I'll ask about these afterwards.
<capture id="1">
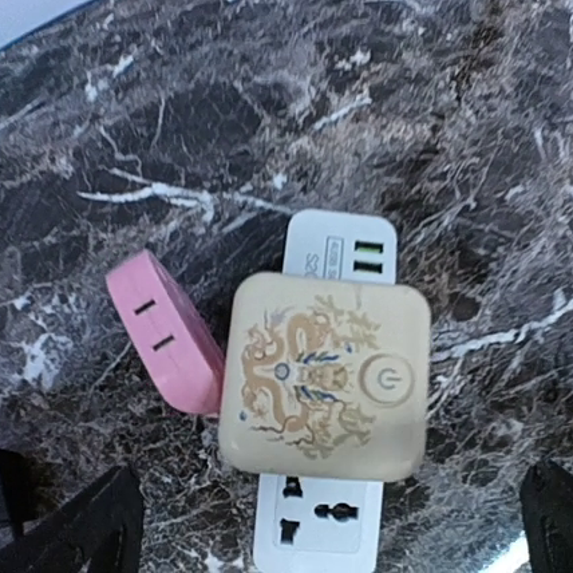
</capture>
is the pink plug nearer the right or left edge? left
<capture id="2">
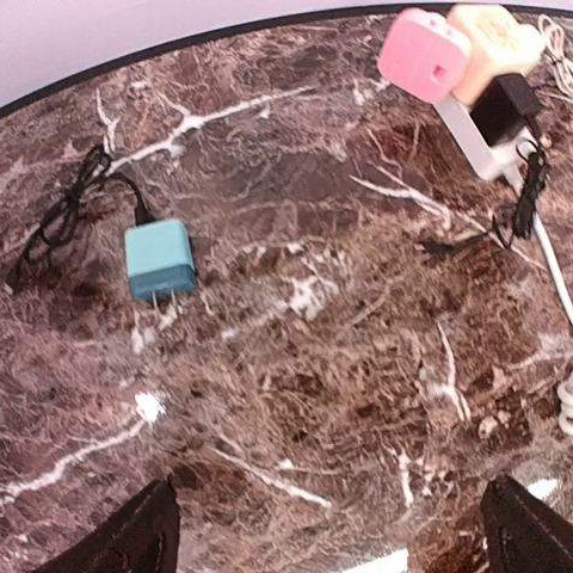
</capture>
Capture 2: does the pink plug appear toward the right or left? right
